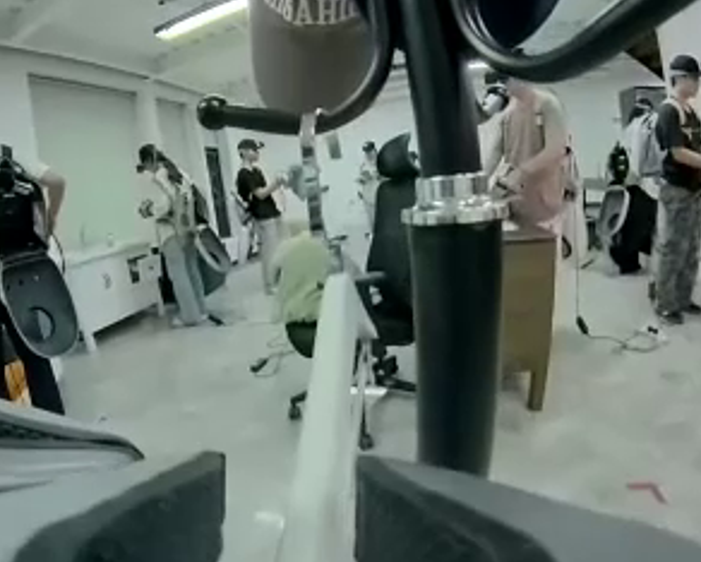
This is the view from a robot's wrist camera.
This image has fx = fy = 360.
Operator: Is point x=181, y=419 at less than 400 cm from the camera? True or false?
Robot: True.
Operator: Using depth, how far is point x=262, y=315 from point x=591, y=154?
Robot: Close to 4569 mm.
